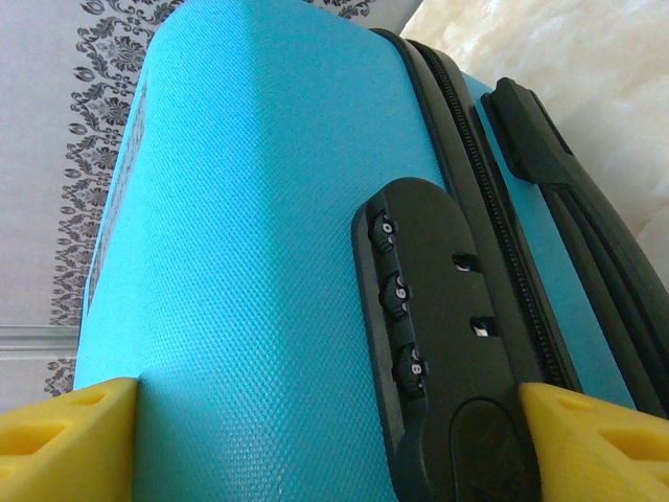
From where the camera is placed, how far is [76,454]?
71mm

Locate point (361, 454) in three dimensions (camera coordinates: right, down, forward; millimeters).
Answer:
(7, 39, 79)

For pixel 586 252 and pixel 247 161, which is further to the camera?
pixel 586 252

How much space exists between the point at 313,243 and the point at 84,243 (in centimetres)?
50.6

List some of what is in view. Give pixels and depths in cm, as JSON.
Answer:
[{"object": "black handle", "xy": [564, 178], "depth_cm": 15.2}, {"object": "zip", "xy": [502, 230], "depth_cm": 13.0}, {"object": "black lock", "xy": [439, 345], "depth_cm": 8.6}]

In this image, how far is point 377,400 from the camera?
86 millimetres

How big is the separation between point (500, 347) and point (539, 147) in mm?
101

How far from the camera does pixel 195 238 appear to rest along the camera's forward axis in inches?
3.88

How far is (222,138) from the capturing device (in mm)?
108

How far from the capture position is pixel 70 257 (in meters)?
0.523

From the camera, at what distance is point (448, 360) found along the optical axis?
0.279 ft

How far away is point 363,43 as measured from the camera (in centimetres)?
15.2

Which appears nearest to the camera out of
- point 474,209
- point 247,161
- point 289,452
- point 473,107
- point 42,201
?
point 289,452

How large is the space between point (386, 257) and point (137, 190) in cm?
7.7

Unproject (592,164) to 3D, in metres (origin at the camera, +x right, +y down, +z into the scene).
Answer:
(0.138, -0.047, 0.212)

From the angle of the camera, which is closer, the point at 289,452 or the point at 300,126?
the point at 289,452

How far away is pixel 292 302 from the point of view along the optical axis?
0.290 ft

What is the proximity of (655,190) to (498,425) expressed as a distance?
170 millimetres
